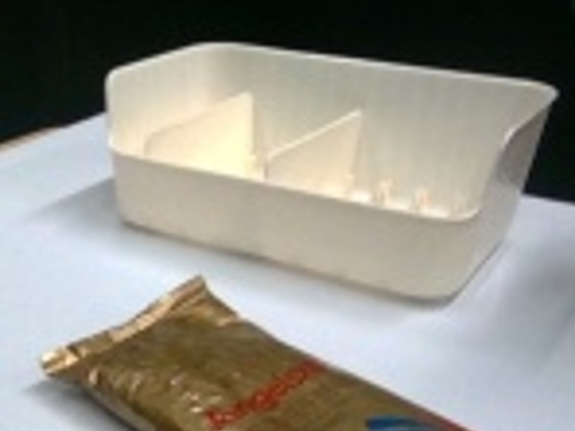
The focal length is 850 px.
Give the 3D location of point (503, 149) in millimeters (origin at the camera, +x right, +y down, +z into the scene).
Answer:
(101, -31, 438)

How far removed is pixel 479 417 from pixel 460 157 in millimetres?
221

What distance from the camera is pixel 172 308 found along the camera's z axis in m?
0.391

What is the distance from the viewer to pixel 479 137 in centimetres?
54.4

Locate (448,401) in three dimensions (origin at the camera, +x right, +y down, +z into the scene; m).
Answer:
(0.068, 0.081, 0.376)

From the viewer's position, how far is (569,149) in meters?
1.145

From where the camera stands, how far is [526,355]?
0.421 metres

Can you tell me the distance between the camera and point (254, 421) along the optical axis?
1.018ft

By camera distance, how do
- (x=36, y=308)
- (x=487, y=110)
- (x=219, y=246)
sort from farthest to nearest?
(x=487, y=110), (x=219, y=246), (x=36, y=308)

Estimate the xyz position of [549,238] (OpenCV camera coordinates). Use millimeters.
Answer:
(158, 16, 556)

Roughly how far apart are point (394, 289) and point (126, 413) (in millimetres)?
184

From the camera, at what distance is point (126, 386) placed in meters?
0.327

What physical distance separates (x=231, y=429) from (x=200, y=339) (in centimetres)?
6.6

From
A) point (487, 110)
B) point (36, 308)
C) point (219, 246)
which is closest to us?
point (36, 308)

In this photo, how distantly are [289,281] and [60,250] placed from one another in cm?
13.6

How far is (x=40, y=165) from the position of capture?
0.628m

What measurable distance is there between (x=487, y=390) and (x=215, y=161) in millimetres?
246

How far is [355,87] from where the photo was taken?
1.862ft

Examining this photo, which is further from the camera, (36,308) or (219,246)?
(219,246)

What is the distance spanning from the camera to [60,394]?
35.2cm

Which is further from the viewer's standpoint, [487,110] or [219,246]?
[487,110]

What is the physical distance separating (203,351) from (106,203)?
23.7cm
